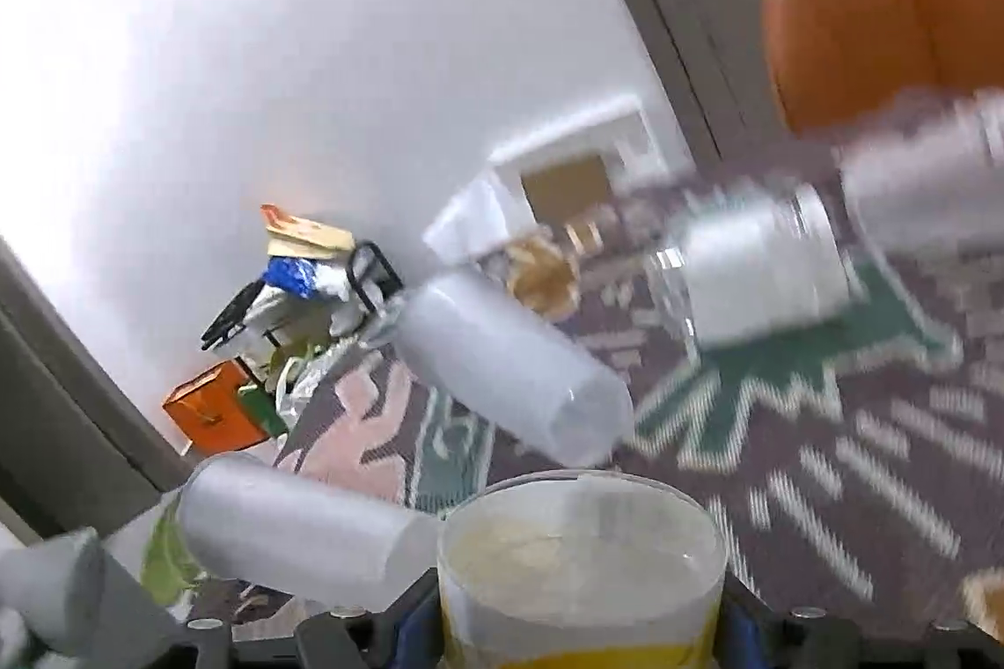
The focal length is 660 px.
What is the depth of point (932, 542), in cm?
22.0
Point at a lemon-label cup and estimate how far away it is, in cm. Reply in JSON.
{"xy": [580, 584], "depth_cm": 11.2}
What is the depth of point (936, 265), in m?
0.325
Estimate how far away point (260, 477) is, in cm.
34.8
